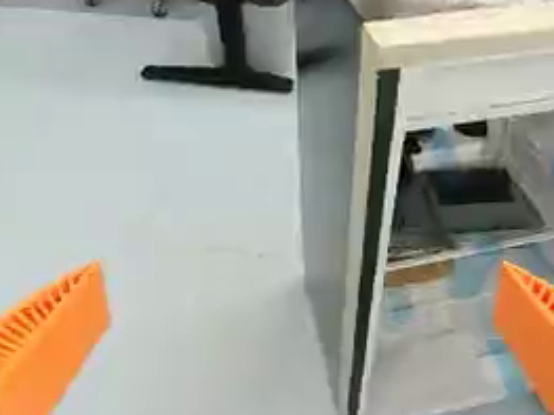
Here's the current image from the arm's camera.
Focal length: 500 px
depth of the pale floor at column 182, row 207: 138 cm
camera range to the dark tray at column 475, row 201: 79 cm
farther of the point at column 500, row 384 and the point at column 184, row 209: the point at column 184, row 209
the point at column 277, row 95 distance to camera: 174 cm
Euclidean the dark tray at column 475, row 201–the pale floor at column 182, row 207: 82 cm
farther from camera (the point at column 127, row 344 vs the point at column 401, row 411): the point at column 127, row 344
depth at the point at column 485, row 232: 74 cm
